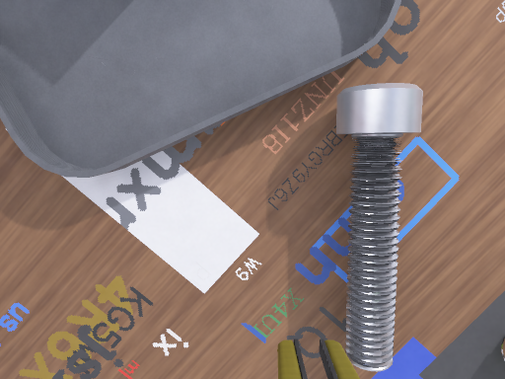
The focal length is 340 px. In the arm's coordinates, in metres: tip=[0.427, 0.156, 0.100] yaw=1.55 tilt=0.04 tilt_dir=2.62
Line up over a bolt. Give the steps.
Bolt: at (375, 213)
Going straight down, the gripper lands at: (285, 277)
Gap right in the image ≈ 0.030 m
Gap up in the image ≈ 0.035 m
Image right, in the arm's axes = (cos(yaw), sin(yaw)) = (cos(1.55), sin(1.55)) = (0.021, 1.000)
Image up, in the arm's axes = (-sin(yaw), cos(yaw)) = (-1.000, 0.021)
Move = gap right × image right + gap up × image up = 0.030 × (0.021, 1.000) + 0.035 × (-1.000, 0.021) = (-0.034, 0.031) m
Goal = tip + move = (0.427, 0.156) + (-0.034, 0.031) = (0.393, 0.187) m
Length of the move = √((-0.034)² + 0.031²) = 0.046 m
Lined up before the move (within 0.02 m)? 0.046 ≥ 0.02, so no
